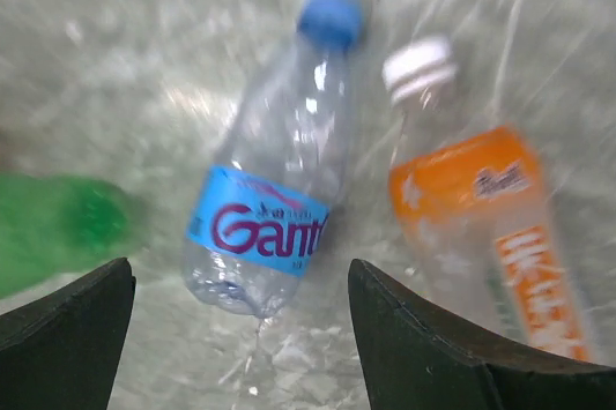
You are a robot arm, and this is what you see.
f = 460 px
The span of the blue label from edge to edge is 37 millimetres.
The overall length of the blue label works out to 60 millimetres.
The blue label located at x=250, y=217 and the orange bottle located at x=468, y=188 are 92 millimetres apart.
